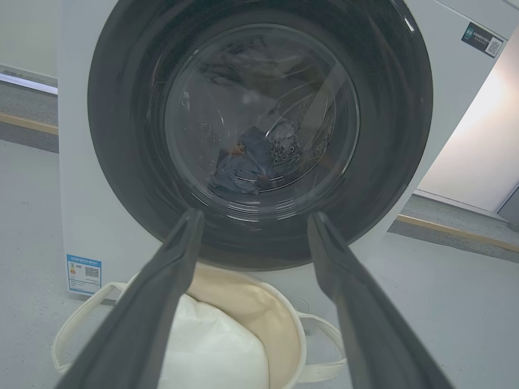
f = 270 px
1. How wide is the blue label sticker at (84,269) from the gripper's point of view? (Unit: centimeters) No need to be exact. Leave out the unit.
7
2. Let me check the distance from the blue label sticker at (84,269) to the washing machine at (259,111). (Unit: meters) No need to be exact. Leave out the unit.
0.49
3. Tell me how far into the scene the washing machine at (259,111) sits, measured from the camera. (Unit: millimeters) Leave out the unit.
444
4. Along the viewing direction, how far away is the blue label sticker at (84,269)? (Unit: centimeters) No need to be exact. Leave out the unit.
55
